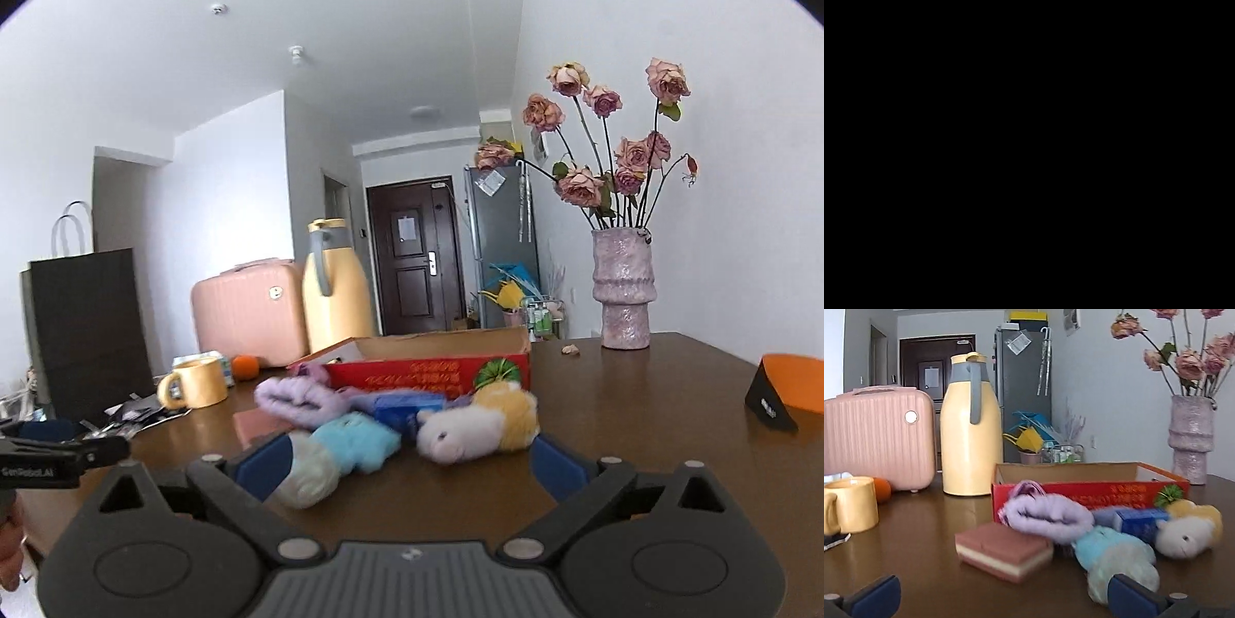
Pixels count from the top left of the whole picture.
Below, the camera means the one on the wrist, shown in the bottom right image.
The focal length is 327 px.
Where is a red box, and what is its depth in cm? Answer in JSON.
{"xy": [1090, 488], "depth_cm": 47.1}
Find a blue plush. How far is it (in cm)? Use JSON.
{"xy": [1117, 559], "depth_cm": 27.9}
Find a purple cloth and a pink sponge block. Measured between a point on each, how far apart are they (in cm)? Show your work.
Purple cloth: at (1046, 517), depth ≈ 37.1 cm
Pink sponge block: at (1004, 550), depth ≈ 34.9 cm
Gap in the image plane ≈ 5.8 cm
Depth gap = 37.1 − 34.9 = 2.2 cm
Total distance = √(gap in the image plane² + depth gap²) = √(5.8² + 2.2²) = 6.2 cm
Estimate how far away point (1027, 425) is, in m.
2.947
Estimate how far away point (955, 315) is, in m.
4.356
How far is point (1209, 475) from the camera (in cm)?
87.8
